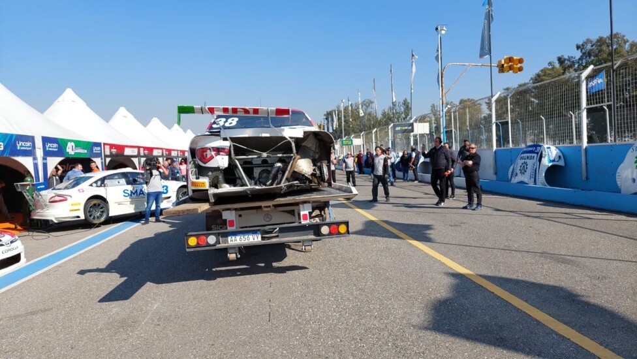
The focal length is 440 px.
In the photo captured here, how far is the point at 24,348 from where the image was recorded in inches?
150

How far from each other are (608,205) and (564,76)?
4028 millimetres

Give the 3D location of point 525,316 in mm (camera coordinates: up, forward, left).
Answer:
(-1195, 3801, -1797)

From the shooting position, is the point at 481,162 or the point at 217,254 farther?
the point at 481,162

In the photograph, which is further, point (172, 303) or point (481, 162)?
point (481, 162)

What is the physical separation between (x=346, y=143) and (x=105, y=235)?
32.7 meters

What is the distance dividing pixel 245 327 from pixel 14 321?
2631 millimetres

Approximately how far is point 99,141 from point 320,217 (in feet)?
49.3

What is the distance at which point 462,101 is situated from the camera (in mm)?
19125

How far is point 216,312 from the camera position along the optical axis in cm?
437

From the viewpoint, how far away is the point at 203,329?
397 centimetres

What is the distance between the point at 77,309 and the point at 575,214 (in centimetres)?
944

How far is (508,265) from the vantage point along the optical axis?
545 cm

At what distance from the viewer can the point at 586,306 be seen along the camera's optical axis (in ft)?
13.1

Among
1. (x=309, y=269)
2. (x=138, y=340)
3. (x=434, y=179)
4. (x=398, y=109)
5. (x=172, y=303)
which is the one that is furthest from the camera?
(x=398, y=109)

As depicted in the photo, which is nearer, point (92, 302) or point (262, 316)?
point (262, 316)

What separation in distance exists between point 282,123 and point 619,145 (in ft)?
27.5

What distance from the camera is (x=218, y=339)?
12.2 feet

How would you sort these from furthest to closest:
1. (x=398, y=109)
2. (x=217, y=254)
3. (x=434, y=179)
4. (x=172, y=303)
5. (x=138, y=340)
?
(x=398, y=109) → (x=434, y=179) → (x=217, y=254) → (x=172, y=303) → (x=138, y=340)

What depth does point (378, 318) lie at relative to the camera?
13.0 ft

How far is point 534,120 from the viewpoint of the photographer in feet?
44.6

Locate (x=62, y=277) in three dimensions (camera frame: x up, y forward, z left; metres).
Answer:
(-1.44, 6.41, 3.76)

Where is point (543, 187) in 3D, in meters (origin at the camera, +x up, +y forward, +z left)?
(-0.21, 12.38, -6.39)
